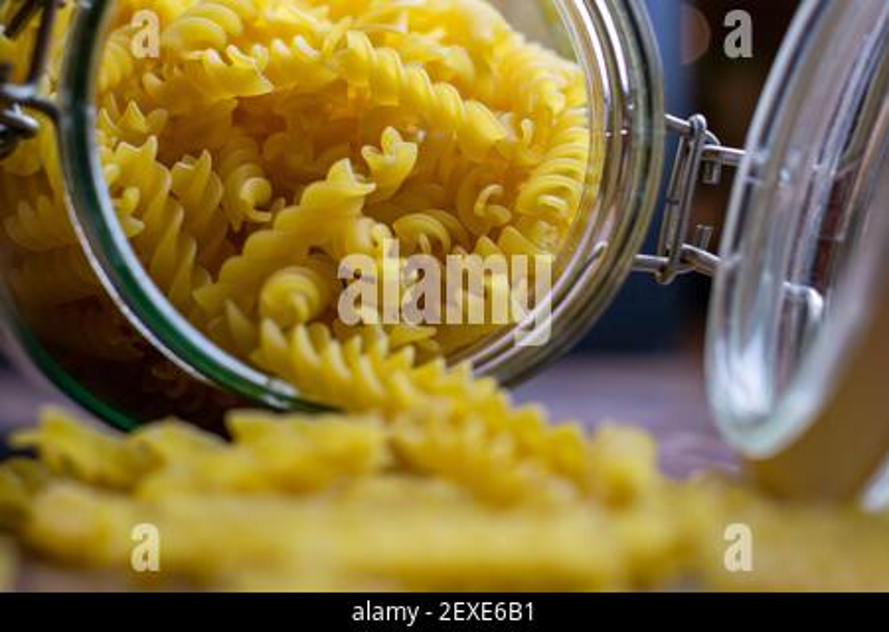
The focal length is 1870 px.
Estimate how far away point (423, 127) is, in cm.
29.7
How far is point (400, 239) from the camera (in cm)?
28.7
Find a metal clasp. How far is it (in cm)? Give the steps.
Pixel: (682, 198)
Edge pixels: (672, 281), (706, 119)
Size in the image = √((706 − 672)² + (281 − 119)²) = 166 px
Actual size ≈ 2.8 cm
Depth = focal length × actual size ÷ size in the image = 1870 × 2.8 ÷ 166 = 31.5 cm
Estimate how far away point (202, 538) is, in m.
0.226
